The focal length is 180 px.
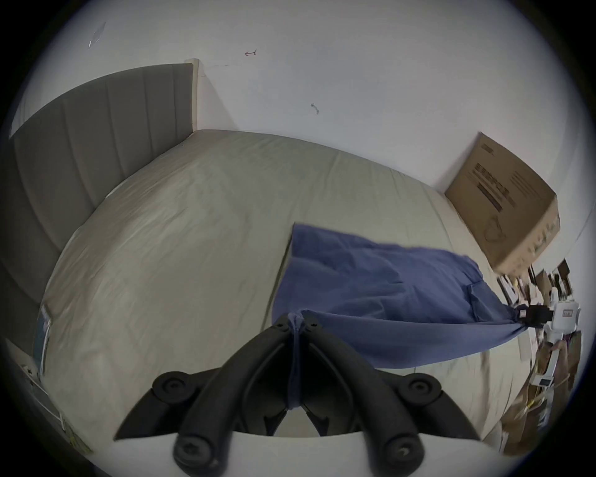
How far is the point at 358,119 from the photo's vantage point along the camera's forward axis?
654 mm

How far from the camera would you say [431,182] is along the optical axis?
822 millimetres

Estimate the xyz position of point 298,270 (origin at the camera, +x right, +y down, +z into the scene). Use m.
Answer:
(0.000, 0.049, 0.274)

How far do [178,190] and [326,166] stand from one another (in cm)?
46.5

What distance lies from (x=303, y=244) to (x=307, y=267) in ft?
0.164

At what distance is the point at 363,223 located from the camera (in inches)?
15.89

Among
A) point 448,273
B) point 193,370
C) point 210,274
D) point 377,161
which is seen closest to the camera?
point 193,370

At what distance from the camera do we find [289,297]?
244mm

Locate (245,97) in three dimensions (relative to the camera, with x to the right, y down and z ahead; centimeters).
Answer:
(-24.1, -64.3, 61.1)

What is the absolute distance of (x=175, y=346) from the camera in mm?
164

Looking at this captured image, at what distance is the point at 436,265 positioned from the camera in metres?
0.341

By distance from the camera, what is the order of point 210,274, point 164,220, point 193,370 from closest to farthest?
point 193,370 → point 210,274 → point 164,220

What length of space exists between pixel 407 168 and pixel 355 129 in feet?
1.200

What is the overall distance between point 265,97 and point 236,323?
850 mm

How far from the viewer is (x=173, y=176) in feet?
1.276

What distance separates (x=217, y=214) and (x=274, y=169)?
241mm

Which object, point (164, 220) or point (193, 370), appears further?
point (164, 220)

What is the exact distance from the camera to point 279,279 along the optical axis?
26.4cm

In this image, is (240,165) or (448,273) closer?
(448,273)

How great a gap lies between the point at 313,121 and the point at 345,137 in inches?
6.57

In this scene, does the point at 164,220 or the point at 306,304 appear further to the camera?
the point at 164,220

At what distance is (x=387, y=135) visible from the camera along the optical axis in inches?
27.01

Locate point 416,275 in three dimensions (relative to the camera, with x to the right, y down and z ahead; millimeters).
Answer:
(242, 75, 307)
